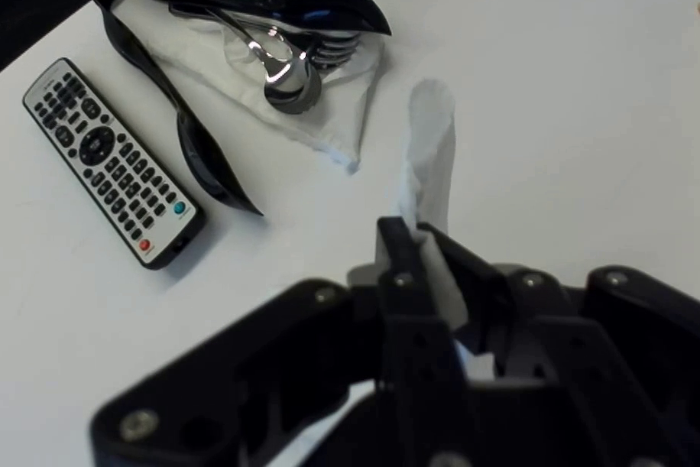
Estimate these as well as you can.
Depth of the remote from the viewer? 360 mm
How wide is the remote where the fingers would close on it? 51 mm
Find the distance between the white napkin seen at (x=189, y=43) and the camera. 417 mm
